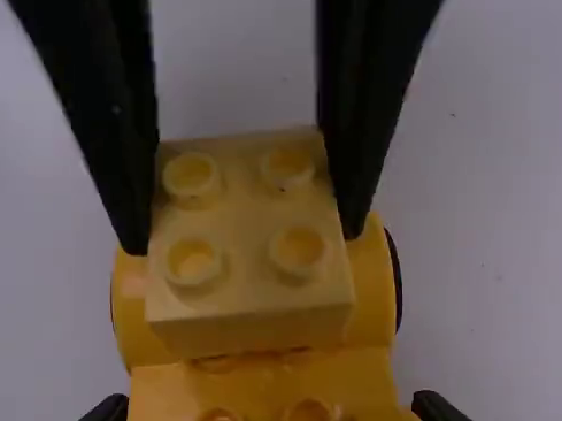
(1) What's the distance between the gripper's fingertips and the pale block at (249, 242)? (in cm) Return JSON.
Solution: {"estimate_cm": 4.2}
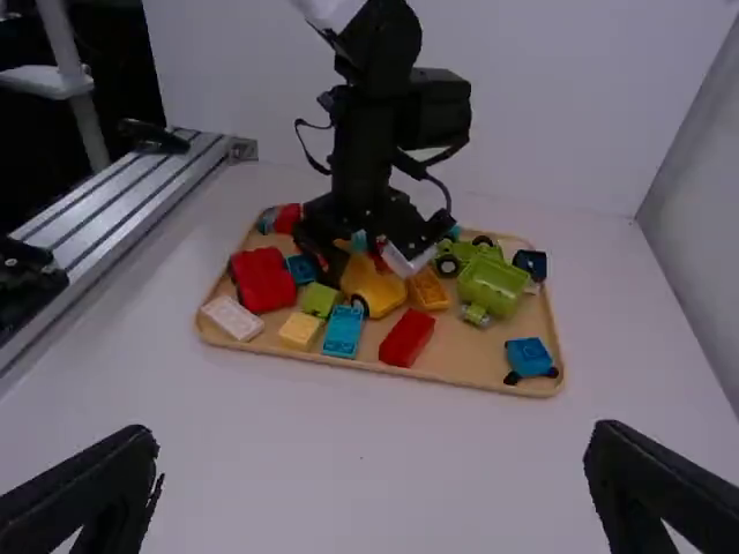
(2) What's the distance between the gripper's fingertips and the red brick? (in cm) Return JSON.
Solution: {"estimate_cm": 35.4}
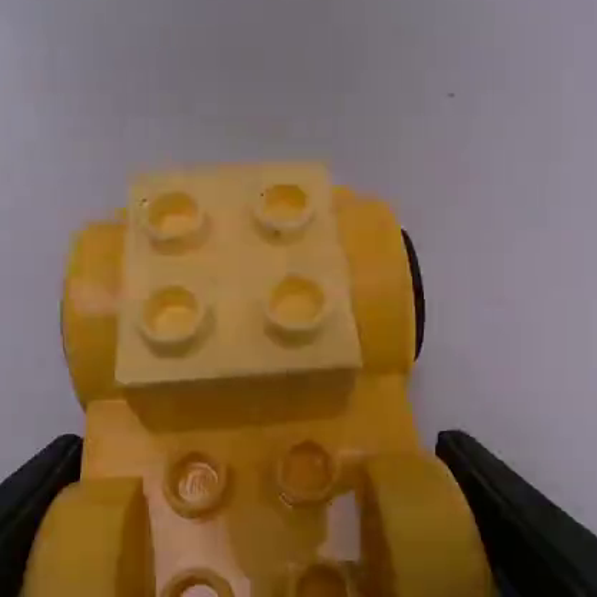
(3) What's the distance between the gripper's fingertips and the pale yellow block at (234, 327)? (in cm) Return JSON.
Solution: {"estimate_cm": 3.4}
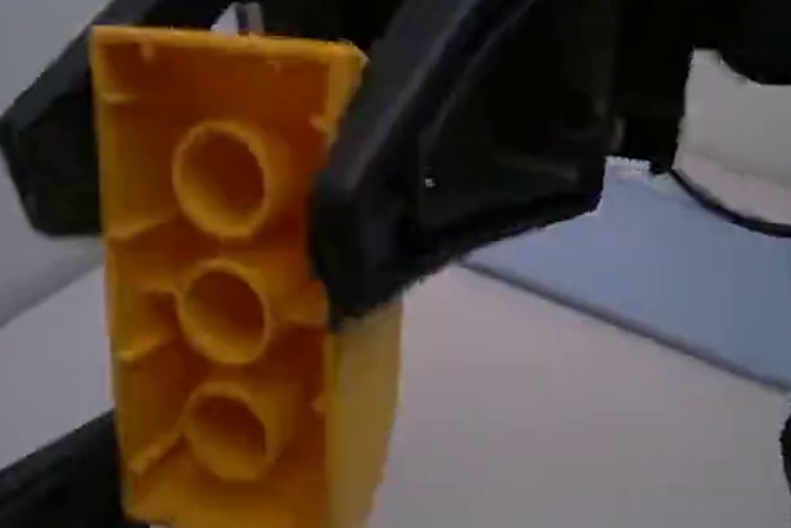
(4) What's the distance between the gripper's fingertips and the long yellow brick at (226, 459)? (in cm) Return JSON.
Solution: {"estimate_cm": 3.6}
